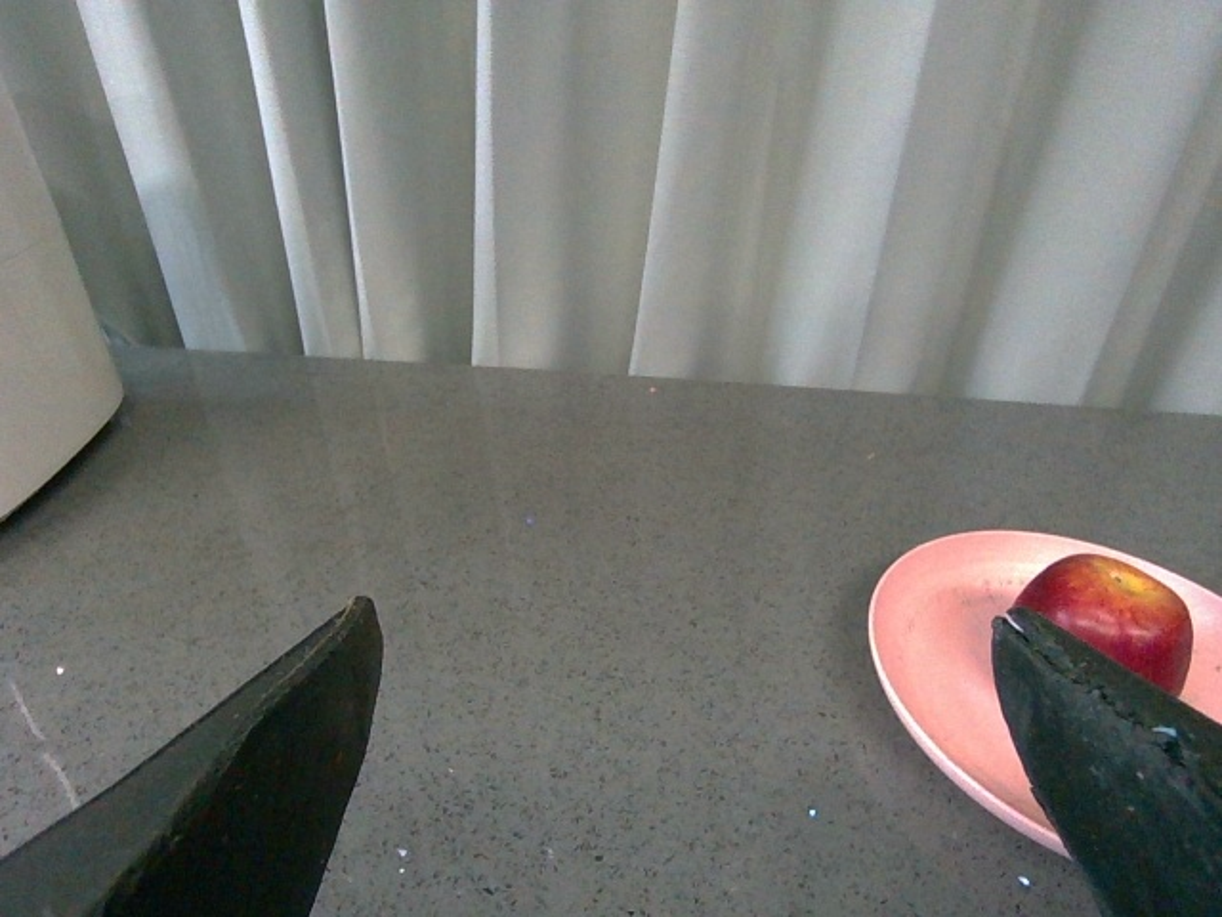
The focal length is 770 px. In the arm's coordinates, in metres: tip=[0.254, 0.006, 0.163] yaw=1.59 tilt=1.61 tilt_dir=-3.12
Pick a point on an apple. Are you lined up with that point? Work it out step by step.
Apple: at (1110, 602)
Going straight down, the gripper lands: below the image
Gap right in the image ≈ 0.233 m
Gap up in the image ≈ 0.206 m
Image right, in the arm's axes = (cos(yaw), sin(yaw)) = (cos(1.59), sin(1.59)) = (-0.019, 1.000)
Image up, in the arm's axes = (-sin(yaw), cos(yaw)) = (-1.000, -0.019)
Move = gap right × image right + gap up × image up = 0.233 × (-0.019, 1.000) + 0.206 × (-1.000, -0.019) = (-0.210, 0.229) m
New position = tip + move = (0.254, 0.006) + (-0.210, 0.229) = (0.044, 0.235) m
Length of the move = √((-0.210)² + 0.229²) = 0.311 m
Lined up (within 0.02 m)? 0.311 ≥ 0.02, so no
